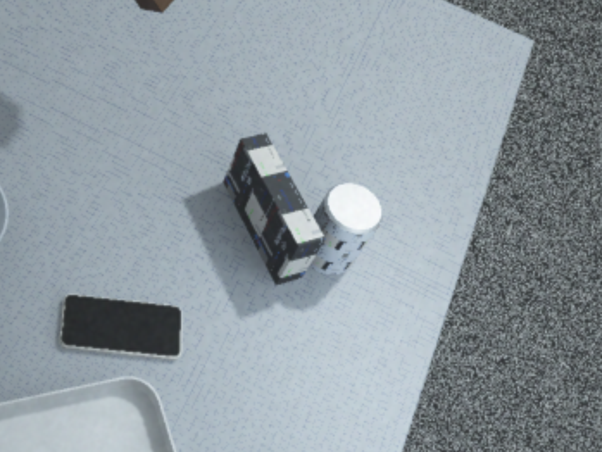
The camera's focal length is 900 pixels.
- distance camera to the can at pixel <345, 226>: 111cm
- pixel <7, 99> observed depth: 119cm
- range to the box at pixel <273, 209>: 112cm
